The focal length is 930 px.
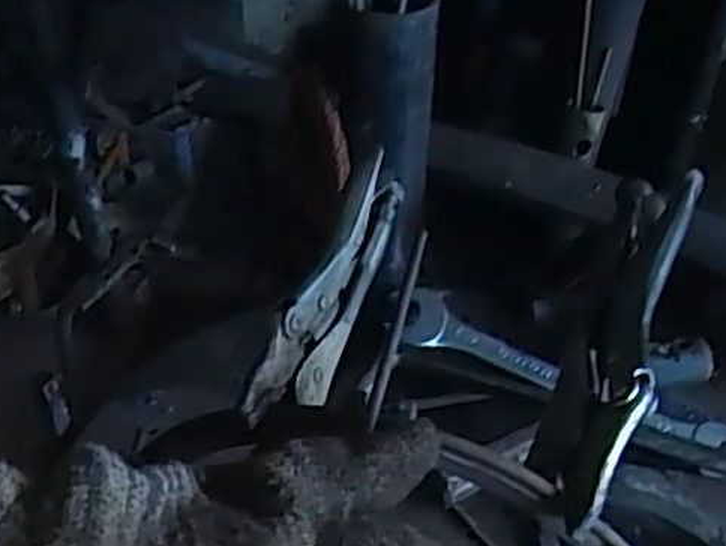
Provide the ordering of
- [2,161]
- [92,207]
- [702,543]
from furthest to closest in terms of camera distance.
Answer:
[2,161] > [92,207] > [702,543]

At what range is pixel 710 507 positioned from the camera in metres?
0.462

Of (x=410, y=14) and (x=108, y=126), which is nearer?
(x=410, y=14)

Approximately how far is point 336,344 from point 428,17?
0.547ft

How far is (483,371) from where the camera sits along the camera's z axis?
52.4 centimetres

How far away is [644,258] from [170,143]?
5.152 feet

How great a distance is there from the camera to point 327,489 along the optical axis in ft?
0.942

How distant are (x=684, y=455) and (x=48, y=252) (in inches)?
50.72

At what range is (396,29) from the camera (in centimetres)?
44.0

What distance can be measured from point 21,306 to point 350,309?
1.329m

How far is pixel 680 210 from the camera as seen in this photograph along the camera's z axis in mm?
429

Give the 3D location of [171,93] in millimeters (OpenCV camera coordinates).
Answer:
(-396, -371, 1911)

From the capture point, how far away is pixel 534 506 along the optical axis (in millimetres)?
342

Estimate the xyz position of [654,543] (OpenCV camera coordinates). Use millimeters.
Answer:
(139, 129, 445)

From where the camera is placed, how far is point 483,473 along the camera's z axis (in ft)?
1.109

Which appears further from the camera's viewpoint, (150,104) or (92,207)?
(150,104)

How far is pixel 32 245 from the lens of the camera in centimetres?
155.1

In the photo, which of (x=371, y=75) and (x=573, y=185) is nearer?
(x=371, y=75)

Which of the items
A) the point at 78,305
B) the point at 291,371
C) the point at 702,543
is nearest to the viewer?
the point at 291,371

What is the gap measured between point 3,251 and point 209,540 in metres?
1.412

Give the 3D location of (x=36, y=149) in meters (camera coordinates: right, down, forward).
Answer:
(-0.617, -0.234, 1.740)

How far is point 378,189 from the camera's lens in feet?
1.465

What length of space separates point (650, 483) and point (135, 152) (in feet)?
5.247
